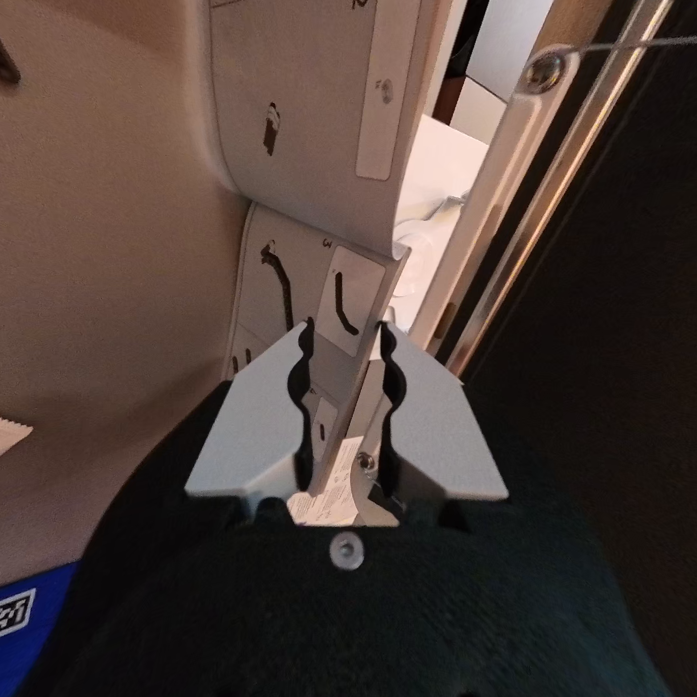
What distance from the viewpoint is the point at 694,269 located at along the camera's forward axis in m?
0.10

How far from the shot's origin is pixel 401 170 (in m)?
0.11

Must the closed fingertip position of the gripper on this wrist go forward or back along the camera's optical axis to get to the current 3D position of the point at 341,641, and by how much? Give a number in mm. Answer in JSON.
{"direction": "back", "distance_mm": 112}

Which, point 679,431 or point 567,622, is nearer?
point 567,622

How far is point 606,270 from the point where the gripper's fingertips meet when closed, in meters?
0.11

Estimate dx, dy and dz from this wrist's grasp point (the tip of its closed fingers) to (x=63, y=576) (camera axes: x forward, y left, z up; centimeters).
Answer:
(12.5, 27.1, -23.1)

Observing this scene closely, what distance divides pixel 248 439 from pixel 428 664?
54mm

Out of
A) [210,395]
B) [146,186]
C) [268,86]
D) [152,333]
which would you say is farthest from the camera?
[152,333]

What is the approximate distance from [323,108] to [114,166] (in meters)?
0.12

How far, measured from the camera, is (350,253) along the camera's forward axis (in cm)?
14.9

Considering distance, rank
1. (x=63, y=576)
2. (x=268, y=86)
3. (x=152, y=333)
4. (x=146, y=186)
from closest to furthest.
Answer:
(x=268, y=86) → (x=146, y=186) → (x=152, y=333) → (x=63, y=576)

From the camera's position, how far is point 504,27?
221 millimetres

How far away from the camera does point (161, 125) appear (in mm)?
161

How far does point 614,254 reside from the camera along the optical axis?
105mm

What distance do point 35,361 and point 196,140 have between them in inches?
6.85

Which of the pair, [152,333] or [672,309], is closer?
[672,309]

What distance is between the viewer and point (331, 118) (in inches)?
4.65

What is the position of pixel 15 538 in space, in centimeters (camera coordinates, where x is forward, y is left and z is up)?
(24.7, 28.2, -16.1)

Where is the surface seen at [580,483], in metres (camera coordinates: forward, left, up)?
(0.128, -0.102, -0.059)

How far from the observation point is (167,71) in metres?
0.15

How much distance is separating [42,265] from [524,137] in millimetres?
245

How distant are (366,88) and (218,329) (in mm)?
191

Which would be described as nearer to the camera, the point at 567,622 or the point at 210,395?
the point at 567,622

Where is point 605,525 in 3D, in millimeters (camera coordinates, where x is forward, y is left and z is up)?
(127, -112, -77)

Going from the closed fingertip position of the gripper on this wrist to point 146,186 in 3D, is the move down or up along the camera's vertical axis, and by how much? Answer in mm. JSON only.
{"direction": "up", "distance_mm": 80}

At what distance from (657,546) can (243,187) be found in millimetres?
271

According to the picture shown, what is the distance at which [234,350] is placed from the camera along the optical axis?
0.799 feet
